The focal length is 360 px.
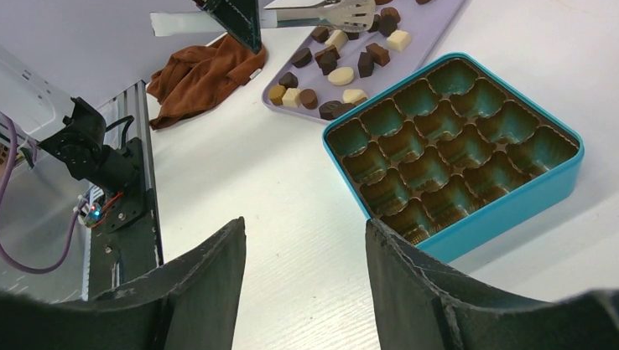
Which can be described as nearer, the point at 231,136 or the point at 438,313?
the point at 438,313

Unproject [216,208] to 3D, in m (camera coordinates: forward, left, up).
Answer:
(0.493, 0.126, -0.047)

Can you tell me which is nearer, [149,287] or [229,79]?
[149,287]

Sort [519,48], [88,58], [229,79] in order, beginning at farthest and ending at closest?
[88,58] > [229,79] > [519,48]

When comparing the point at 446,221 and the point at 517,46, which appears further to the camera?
the point at 517,46

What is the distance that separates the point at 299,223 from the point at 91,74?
641 mm

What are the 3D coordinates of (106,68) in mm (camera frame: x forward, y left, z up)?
(782, 439, 230)

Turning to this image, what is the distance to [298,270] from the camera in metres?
0.390

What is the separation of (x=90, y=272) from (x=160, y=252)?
12.2 centimetres

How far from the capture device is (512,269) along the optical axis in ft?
1.011

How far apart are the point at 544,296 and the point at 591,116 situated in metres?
0.193

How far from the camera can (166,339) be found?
0.065 m

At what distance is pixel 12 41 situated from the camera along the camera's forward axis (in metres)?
0.690

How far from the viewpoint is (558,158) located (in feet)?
1.007

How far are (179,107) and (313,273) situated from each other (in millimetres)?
410

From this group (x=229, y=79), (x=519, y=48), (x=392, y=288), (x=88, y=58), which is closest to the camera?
(x=392, y=288)

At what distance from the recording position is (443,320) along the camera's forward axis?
63 millimetres

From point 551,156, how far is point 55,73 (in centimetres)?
88.1

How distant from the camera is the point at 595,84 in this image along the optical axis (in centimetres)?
37.6

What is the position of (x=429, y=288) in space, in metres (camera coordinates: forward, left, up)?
(0.076, -0.025, -0.024)

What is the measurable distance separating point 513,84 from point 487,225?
0.200m

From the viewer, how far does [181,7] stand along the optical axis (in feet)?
2.486

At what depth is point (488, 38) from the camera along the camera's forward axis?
0.472 m
